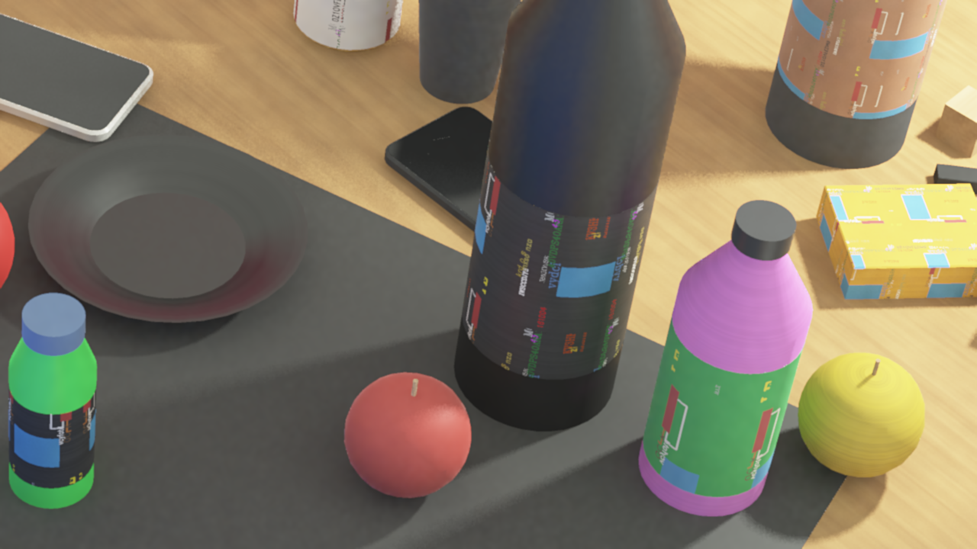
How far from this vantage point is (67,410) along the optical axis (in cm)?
130.8

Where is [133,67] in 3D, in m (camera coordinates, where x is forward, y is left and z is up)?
(1.599, 0.211, 0.123)

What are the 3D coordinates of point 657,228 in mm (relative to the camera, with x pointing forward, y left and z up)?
(1566, -98, 27)

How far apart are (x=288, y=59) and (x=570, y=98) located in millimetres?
396

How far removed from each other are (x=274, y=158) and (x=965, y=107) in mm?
423

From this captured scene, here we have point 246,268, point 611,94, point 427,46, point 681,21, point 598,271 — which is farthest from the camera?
point 681,21

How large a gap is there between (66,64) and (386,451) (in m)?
0.38

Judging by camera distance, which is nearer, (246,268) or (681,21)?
(246,268)

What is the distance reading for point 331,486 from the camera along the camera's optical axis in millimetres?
1387

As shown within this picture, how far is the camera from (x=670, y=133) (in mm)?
1630

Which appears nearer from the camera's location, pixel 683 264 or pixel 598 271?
pixel 598 271

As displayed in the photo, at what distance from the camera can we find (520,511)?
1.39 m

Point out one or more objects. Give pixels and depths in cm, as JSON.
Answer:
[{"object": "bottle", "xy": [727, 368], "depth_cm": 133.0}, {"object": "box", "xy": [901, 239], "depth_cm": 154.5}]

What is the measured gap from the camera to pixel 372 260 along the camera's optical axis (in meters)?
1.51

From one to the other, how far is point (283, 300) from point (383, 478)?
16.5cm

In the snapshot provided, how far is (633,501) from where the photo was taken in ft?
4.61

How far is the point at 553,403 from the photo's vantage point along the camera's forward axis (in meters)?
1.42

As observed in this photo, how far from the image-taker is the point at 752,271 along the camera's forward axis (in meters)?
1.31
